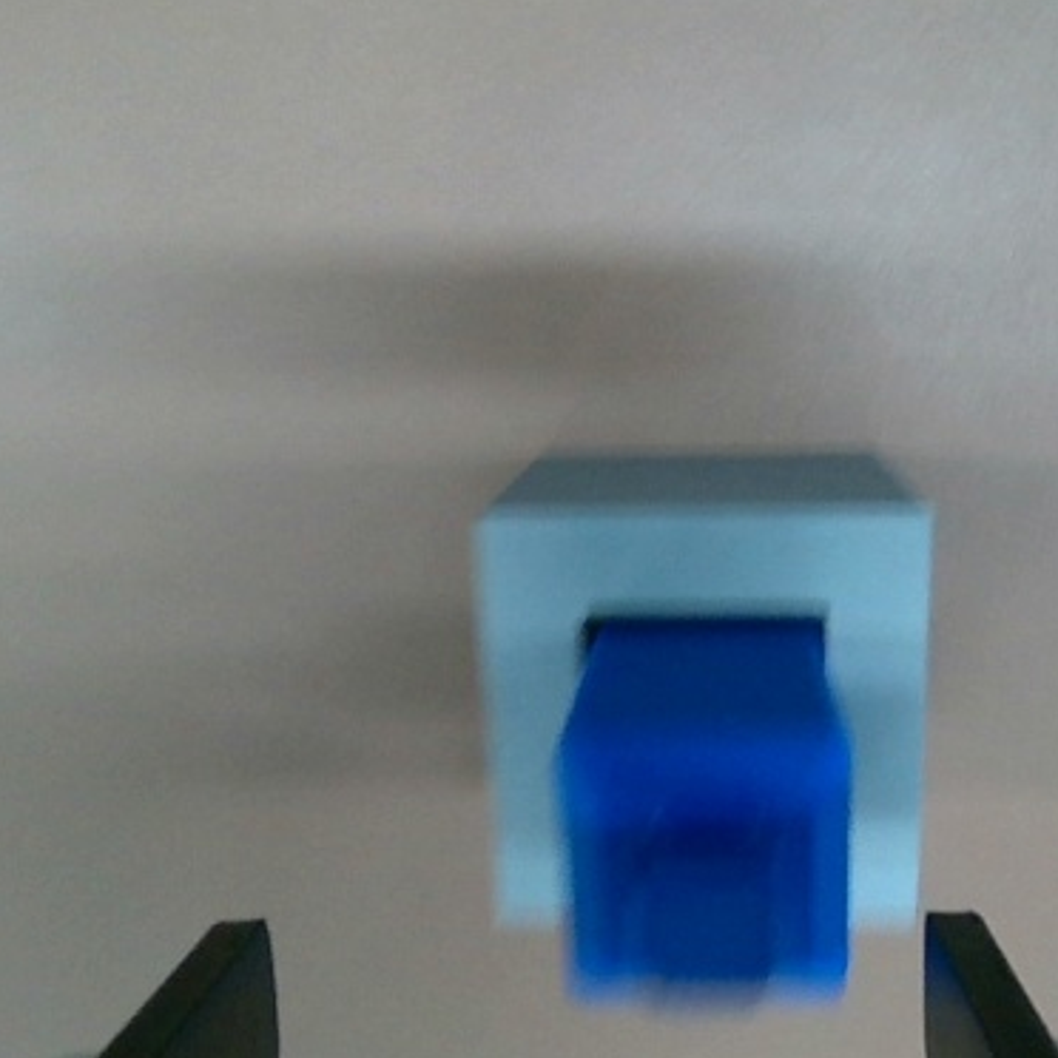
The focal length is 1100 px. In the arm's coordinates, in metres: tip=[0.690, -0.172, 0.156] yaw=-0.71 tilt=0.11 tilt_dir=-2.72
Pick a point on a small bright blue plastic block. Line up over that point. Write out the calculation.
Small bright blue plastic block: at (706, 740)
Going straight down, the gripper lands at: (623, 838)
Error right in the image: about 0.013 m
Error up in the image: about 0.015 m
Image right, in the arm's axes = (cos(yaw), sin(yaw)) = (cos(-0.71), sin(-0.71)) = (0.758, -0.652)
Image up, in the arm's axes = (-sin(yaw), cos(yaw)) = (0.652, 0.758)
Move = error right * image right + error up * image up = 0.013 * (0.758, -0.652) + 0.015 * (0.652, 0.758) = (0.020, 0.003) m
Target = tip + move = (0.690, -0.172) + (0.020, 0.003) = (0.710, -0.169) m
Distance to move = sqrt(0.020^2 + 0.003^2) = 0.02022 m
Lined up before the move (within 0.02 m)? 0.02022 >= 0.02, so no
